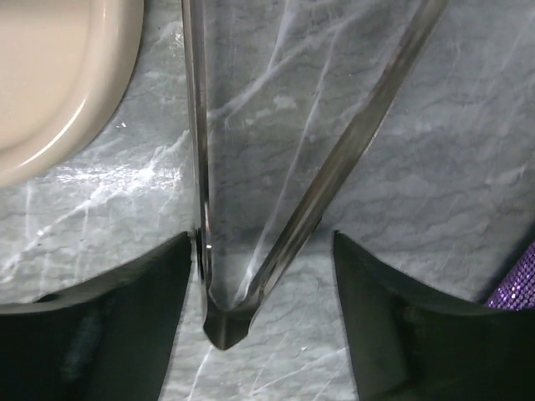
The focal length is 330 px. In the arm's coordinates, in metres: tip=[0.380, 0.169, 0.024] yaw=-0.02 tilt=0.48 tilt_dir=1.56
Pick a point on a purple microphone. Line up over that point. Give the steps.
Purple microphone: pixel (520, 280)
Spot straight below the gripper: (262, 232)
Offset right in the picture ≈ 0.117 m
Offset up in the picture ≈ -0.018 m
Picture right, in the arm's axes = (cos(yaw), sin(yaw)) = (cos(-0.02), sin(-0.02)) = (1.000, -0.020)
Picture up, in the arm's axes = (-sin(yaw), cos(yaw)) = (0.020, 1.000)
Move = offset right × picture right + offset up × picture up = 0.117 × (1.000, -0.020) + (-0.018) × (0.020, 1.000) = (0.117, -0.020) m
Target = tip + move = (0.380, 0.169) + (0.117, -0.020) = (0.497, 0.149) m
Distance to move = √(0.117² + (-0.020)²) = 0.119 m
Already lined up (within 0.02 m)? 0.119 ≥ 0.02, so no
